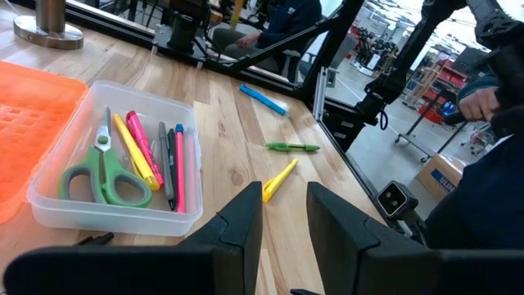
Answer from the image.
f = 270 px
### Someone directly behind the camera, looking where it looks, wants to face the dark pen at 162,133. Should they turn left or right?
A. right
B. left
B

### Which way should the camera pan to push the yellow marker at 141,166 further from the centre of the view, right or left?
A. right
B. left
A

